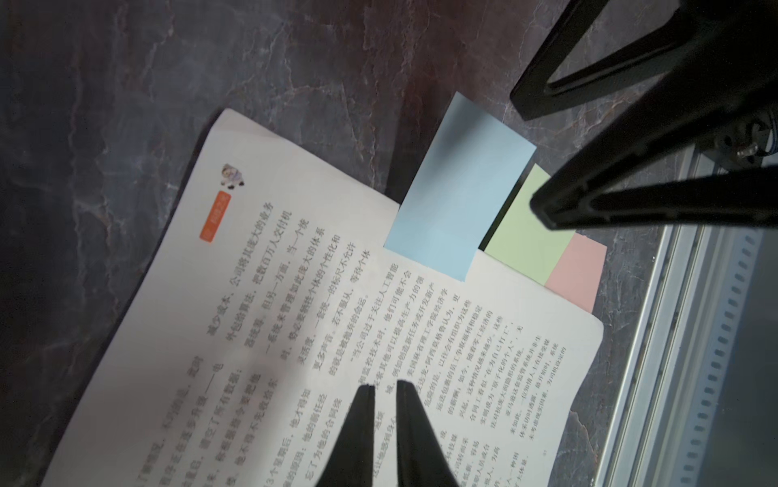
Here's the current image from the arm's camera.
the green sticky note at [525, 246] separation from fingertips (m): 0.124
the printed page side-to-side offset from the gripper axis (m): 0.053 left
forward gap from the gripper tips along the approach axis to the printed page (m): 0.040
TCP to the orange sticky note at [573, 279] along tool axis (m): 0.095
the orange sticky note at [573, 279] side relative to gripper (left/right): right
